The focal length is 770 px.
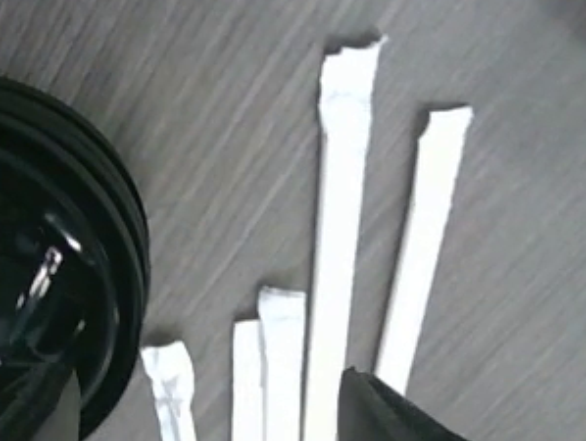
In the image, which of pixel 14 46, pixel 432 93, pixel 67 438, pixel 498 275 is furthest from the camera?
pixel 498 275

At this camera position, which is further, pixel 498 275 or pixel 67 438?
pixel 498 275

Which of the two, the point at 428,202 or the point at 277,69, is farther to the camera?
the point at 428,202

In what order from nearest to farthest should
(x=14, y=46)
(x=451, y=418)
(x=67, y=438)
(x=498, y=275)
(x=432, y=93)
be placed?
(x=67, y=438) < (x=14, y=46) < (x=432, y=93) < (x=498, y=275) < (x=451, y=418)

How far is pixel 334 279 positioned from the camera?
0.234 metres

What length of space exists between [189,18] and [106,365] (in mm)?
88

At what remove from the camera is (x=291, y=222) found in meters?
0.226

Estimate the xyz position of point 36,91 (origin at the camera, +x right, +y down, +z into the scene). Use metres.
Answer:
(-0.065, -0.033, 0.194)

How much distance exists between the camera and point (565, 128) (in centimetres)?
22.6

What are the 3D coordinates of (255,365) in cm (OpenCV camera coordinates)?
(-1.2, 4.7, 24.4)

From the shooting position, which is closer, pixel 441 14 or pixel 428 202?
pixel 441 14

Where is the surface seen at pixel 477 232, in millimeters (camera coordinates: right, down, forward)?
(55, 4, 238)

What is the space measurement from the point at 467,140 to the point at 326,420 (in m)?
0.104

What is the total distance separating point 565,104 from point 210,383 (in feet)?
0.443

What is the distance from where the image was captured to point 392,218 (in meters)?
0.231

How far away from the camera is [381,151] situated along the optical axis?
220 mm

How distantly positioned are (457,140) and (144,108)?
0.086m

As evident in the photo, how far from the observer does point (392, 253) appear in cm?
23.6

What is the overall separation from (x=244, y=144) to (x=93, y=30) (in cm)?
4.9

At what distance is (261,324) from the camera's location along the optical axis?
23.7 centimetres

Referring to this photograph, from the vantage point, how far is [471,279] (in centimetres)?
24.6

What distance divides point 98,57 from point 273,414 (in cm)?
12.8

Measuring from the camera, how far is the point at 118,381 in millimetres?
188
